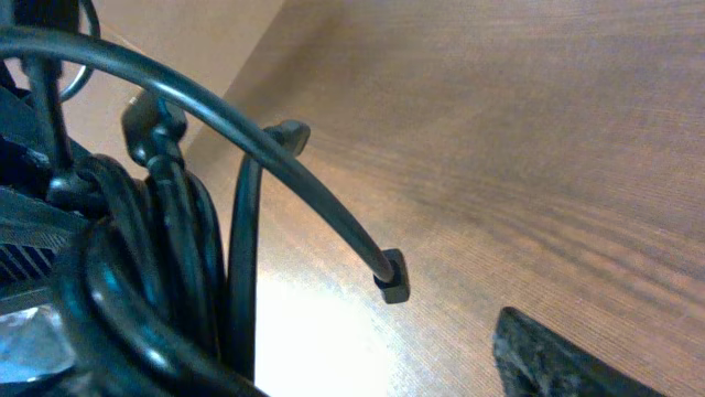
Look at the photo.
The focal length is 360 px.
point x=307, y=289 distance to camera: 353 millimeters.
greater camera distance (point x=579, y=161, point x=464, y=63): Point x=464, y=63.
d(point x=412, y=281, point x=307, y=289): 120 millimeters.
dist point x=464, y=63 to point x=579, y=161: 160 millimeters.
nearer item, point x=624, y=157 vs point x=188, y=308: Point x=188, y=308.
